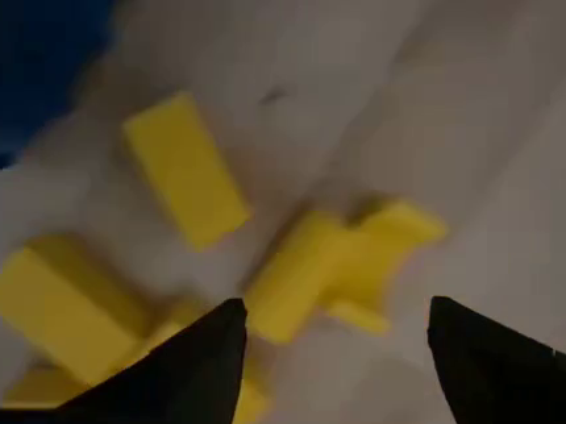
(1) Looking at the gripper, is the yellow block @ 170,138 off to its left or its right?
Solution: Going by the photo, left.
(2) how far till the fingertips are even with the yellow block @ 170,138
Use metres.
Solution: 0.073 meters from the fingertips.
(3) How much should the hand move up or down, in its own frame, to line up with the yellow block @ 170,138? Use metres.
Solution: You need 0.036 meters up.
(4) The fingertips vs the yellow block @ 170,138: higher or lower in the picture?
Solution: In the picture, the fingertips appear lower than the yellow block @ 170,138.
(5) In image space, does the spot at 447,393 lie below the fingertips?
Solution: Yes.
